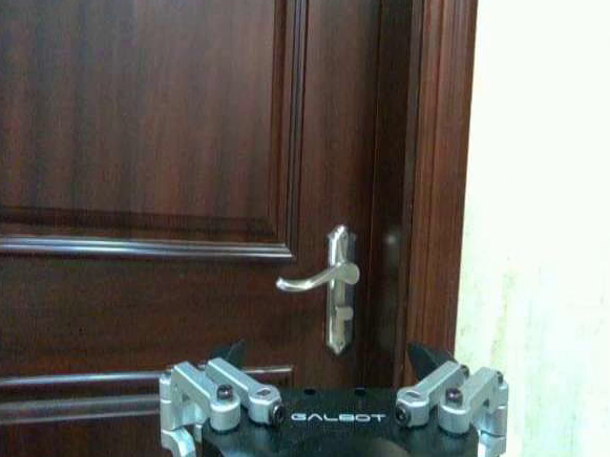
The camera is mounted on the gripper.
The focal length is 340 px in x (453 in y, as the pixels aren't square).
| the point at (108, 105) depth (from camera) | 43 cm |
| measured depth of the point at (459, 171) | 41 cm |
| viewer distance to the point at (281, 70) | 47 cm |
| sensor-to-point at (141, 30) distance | 44 cm |
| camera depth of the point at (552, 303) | 47 cm |
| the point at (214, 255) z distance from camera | 46 cm |
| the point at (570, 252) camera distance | 47 cm |
